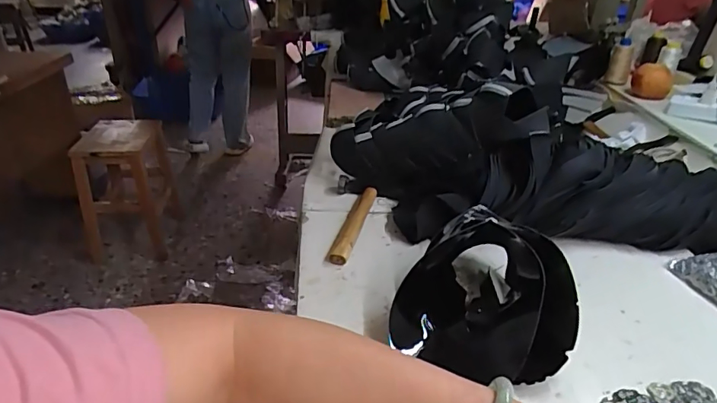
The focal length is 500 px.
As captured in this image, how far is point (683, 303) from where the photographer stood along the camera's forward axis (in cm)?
67.0

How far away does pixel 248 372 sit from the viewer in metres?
0.313

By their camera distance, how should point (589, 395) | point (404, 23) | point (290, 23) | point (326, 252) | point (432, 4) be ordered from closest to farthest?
point (589, 395) < point (326, 252) < point (432, 4) < point (404, 23) < point (290, 23)

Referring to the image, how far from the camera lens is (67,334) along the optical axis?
0.831 ft

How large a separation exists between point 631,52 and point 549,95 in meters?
0.461

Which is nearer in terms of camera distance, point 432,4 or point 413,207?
point 413,207

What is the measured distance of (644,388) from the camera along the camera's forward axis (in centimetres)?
54.5

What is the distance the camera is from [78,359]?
24.6 centimetres

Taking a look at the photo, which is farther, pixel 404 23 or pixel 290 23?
pixel 290 23

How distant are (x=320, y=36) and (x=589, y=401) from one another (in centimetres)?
194.1

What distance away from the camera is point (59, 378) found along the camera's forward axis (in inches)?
9.32

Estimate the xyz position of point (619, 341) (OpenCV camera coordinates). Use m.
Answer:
(0.317, 0.169, 0.607)

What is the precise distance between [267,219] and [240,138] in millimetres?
703

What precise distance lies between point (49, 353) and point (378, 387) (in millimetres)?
179

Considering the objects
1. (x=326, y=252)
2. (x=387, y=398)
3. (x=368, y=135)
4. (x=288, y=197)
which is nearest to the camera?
(x=387, y=398)

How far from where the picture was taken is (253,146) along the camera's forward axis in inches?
111.23

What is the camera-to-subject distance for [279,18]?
2.297 m

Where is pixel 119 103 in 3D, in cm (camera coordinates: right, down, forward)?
(-126.4, -51.8, 265.2)

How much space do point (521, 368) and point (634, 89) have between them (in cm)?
98.0

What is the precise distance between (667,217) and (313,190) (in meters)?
0.582

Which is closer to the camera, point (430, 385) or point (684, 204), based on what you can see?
point (430, 385)

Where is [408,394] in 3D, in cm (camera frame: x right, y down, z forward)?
(3.0, 11.8, 30.6)

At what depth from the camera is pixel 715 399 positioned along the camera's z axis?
1.716ft
